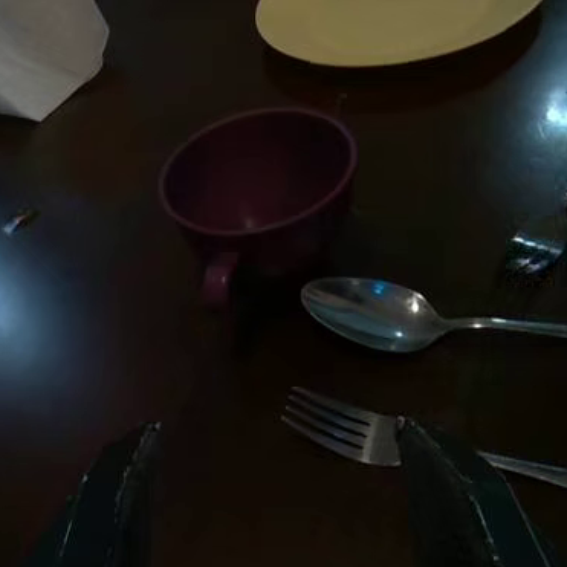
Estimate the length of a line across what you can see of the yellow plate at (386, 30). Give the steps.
Real size ≈ 17.4 cm
Edges: (259, 30), (502, 30)
Size in the image = 502 − 259 = 243 px
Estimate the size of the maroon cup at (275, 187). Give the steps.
Real size ≈ 8.2 cm
Edges: (182, 230), (356, 152)
Size in the image = √((356 − 182)² + (230 − 152)²) = 191 px
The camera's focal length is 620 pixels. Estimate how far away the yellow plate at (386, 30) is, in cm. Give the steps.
Depth = focal length × real size ÷ size in the image = 620 × 17.4 ÷ 243 = 44.4 cm
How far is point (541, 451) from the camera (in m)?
0.228
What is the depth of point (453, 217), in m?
0.313
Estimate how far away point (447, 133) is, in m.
0.357
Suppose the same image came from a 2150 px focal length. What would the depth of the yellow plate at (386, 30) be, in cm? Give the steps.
Depth = focal length × real size ÷ size in the image = 2150 × 17.4 ÷ 243 = 154.0 cm
